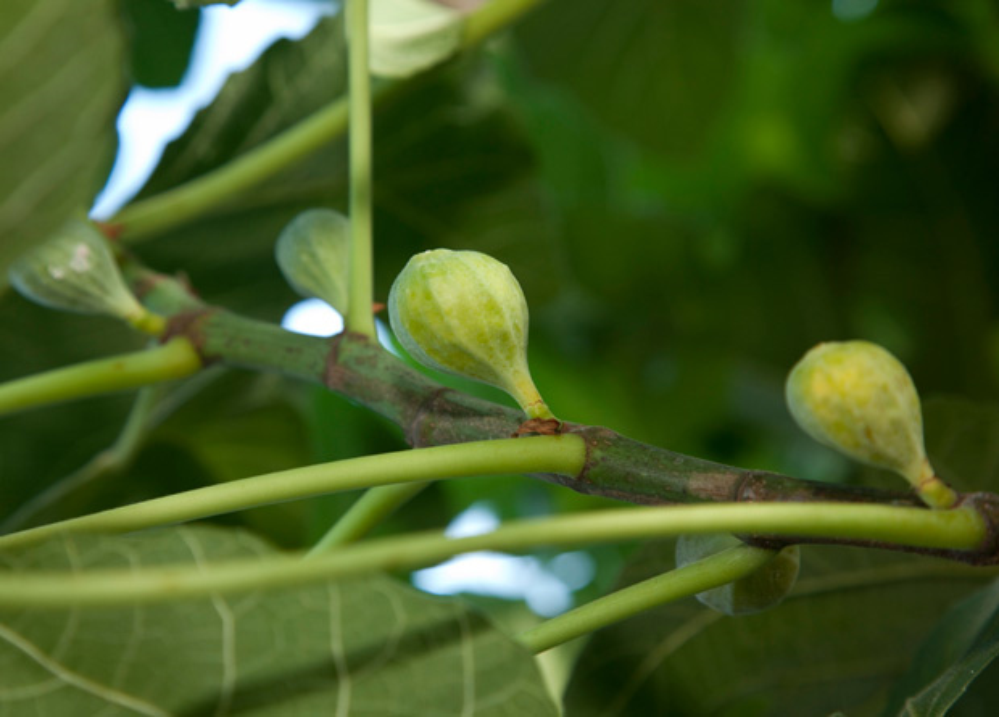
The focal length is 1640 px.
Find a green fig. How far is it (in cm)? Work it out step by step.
Location: (466, 321)
Endpoints: (408, 263), (553, 418)
Apparent span = √((553 - 408)² + (418 - 263)²) = 212 px
Physical span ≈ 4.2 cm
Distance = focal length · physical span / apparent span = 1640 · 4.2 / 212 = 32.5 cm
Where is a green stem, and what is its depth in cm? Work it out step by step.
Location: (646, 596)
Endpoints: (521, 642), (772, 551)
Apparent span = √((772 - 521)² + (642 - 551)²) = 267 px
Physical span ≈ 5.0 cm
Distance = focal length · physical span / apparent span = 1640 · 5.0 / 267 = 30.7 cm
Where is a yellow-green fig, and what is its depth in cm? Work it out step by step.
Location: (864, 411)
Endpoints: (806, 353), (954, 498)
Apparent span = √((954 - 806)² + (498 - 353)²) = 207 px
Physical span ≈ 4.0 cm
Distance = focal length · physical span / apparent span = 1640 · 4.0 / 207 = 31.7 cm
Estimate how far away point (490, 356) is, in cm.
32.2
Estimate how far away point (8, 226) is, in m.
0.297
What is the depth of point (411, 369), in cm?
33.9
